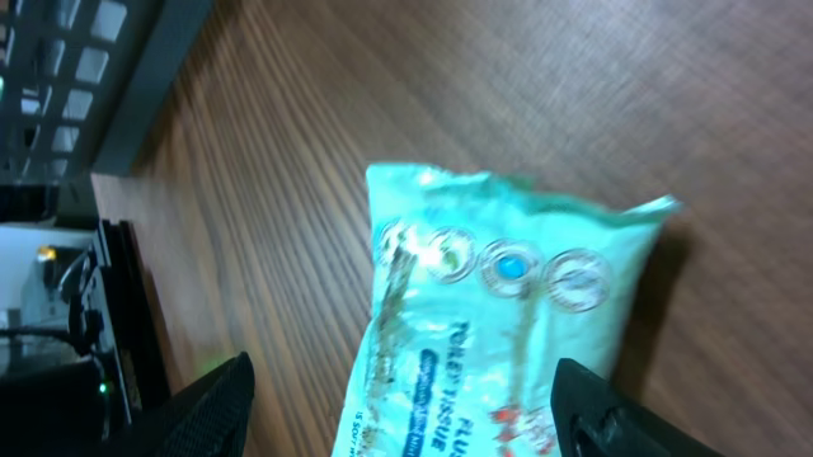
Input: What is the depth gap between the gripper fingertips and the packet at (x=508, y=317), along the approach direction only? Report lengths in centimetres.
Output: 1.1 centimetres in the pointing direction.
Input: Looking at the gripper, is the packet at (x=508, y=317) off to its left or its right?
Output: For the packet at (x=508, y=317), it's right.
